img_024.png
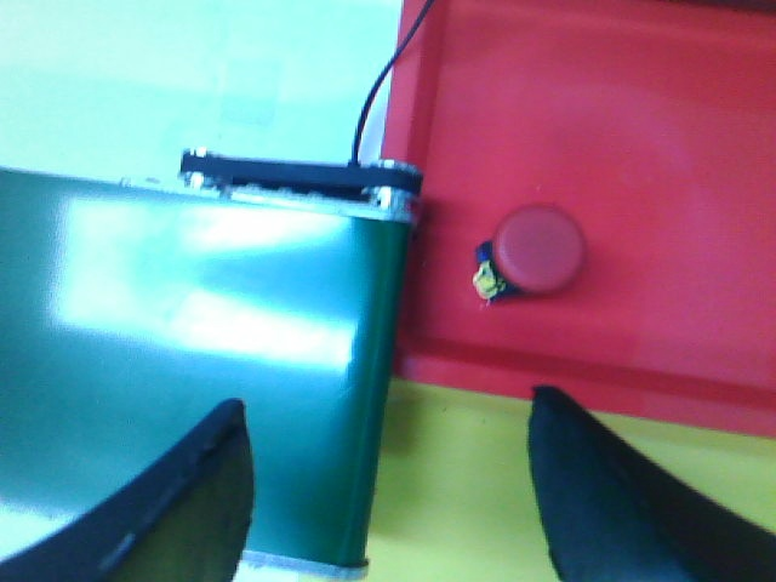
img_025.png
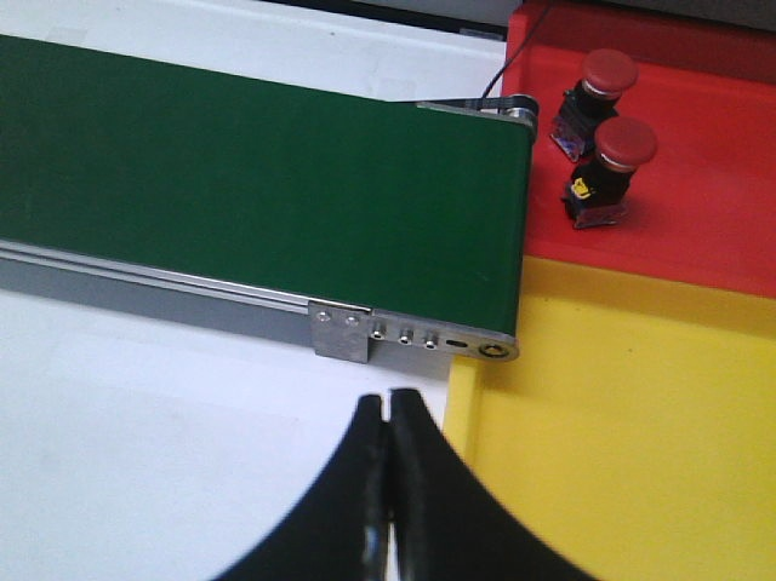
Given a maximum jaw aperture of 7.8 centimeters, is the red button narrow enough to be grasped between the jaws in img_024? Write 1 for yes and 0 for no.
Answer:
1
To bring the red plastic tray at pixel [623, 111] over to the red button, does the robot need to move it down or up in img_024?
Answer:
down
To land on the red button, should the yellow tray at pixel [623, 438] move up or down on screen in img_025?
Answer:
up
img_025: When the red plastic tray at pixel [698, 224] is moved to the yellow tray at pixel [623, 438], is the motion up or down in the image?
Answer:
down
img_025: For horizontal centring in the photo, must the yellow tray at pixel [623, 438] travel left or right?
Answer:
left
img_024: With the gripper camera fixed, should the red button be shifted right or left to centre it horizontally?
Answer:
left
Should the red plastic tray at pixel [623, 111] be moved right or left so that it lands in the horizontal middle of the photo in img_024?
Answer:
left
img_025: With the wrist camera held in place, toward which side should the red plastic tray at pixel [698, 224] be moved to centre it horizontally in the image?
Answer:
left
